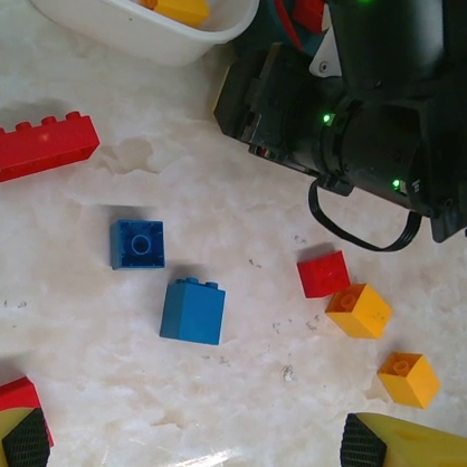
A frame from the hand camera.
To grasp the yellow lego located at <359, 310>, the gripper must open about 1.9in.
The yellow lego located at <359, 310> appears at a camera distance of 14.4in.
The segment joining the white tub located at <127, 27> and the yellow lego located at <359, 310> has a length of 10.8in.
